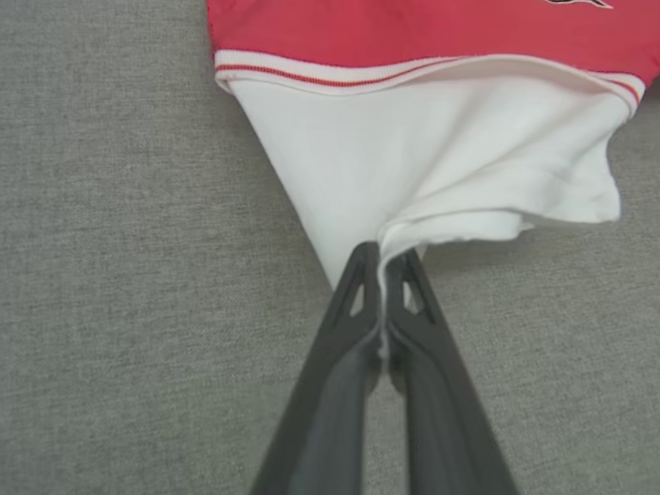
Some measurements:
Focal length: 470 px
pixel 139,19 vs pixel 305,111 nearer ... pixel 305,111
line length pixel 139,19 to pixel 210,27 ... 0.037 m
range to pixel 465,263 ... 0.182 m
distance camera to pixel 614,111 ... 0.159 m
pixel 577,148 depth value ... 0.150 m
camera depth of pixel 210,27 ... 0.190 m
